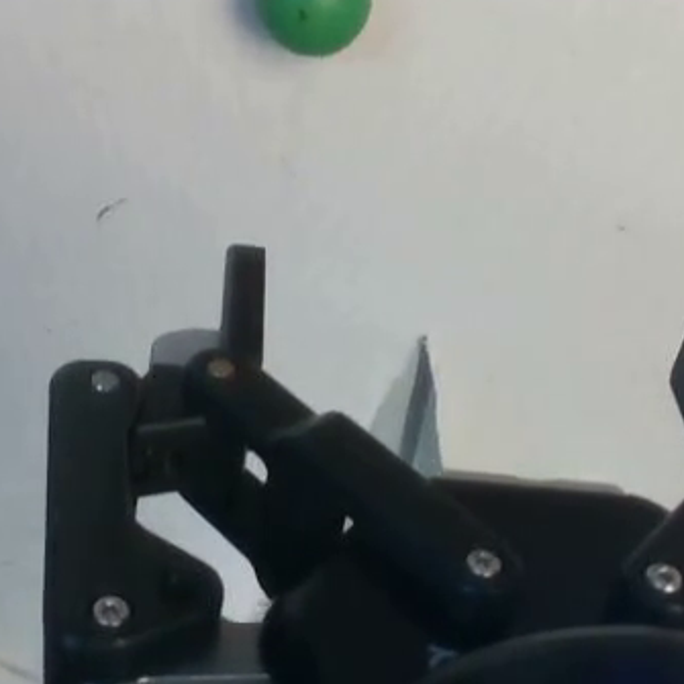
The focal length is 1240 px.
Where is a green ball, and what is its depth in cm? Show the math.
Position in the image: (313, 5)
Opposite edges: (254, 13), (370, 13)
Apparent size = 370 - 254 = 116 px
Physical size ~ 4.3 cm
Distance = focal length * physical size / apparent size = 1240 * 4.3 / 116 = 46.0 cm
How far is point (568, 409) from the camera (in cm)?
61.9
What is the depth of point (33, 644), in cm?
69.1
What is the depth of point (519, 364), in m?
0.600
